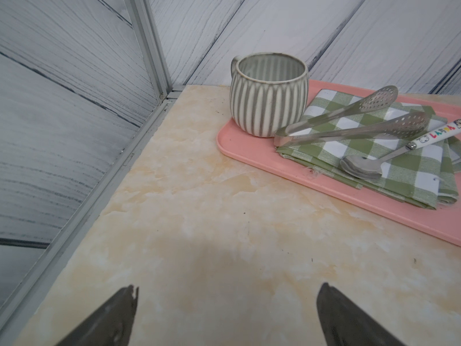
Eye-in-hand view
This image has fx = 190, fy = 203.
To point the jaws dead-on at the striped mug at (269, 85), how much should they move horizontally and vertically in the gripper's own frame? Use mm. Shift 55 millimetres right and 80 millimetres up.
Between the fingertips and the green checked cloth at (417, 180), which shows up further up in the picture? The green checked cloth at (417, 180) is further up in the picture.
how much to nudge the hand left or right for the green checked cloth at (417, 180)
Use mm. About 200 millimetres right, I think.
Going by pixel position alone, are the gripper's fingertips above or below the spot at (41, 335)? In the photo, the gripper's fingertips are above the spot at (41, 335).
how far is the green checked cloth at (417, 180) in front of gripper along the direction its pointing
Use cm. The green checked cloth at (417, 180): 11.3 centimetres.
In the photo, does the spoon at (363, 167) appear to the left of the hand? no
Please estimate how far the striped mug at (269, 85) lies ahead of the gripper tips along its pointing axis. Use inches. Approximately 6.9 inches.
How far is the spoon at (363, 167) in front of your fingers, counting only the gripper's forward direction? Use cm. About 12.0 centimetres along the axis.
